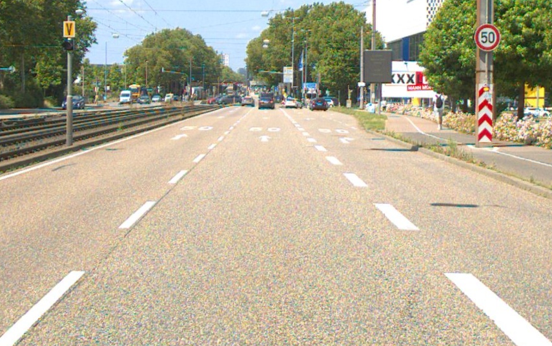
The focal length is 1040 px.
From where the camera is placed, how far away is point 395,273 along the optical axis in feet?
31.1

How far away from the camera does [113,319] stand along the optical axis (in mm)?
7513

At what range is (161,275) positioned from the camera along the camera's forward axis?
9327 mm

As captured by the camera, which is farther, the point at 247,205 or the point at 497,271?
the point at 247,205

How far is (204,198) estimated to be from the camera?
52.6 ft

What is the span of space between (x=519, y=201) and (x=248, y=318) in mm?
9910

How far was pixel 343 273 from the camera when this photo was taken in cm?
945

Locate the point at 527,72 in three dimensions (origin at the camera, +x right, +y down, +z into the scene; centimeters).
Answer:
(935, -354, 3853)

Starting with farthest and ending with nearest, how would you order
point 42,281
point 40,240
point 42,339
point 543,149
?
point 543,149
point 40,240
point 42,281
point 42,339

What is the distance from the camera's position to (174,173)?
20.8 m

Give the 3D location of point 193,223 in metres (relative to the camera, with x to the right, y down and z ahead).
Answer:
(-1.01, 0.58, 12.87)

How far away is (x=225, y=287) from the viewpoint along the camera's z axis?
8726 millimetres

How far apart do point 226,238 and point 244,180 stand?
25.5ft

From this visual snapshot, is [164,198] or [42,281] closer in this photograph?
[42,281]

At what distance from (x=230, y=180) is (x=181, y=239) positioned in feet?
25.8

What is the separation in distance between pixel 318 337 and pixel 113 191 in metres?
10.5

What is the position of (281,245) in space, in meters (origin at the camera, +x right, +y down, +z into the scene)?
(0.06, 0.72, 11.03)

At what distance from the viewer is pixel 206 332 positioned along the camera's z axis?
7087mm

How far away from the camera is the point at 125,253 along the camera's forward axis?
10.5 metres

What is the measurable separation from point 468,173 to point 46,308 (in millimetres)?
15946

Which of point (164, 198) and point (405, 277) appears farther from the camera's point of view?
point (164, 198)

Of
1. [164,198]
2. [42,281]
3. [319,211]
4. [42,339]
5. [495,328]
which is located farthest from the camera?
[164,198]

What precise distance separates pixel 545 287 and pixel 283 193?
835 cm
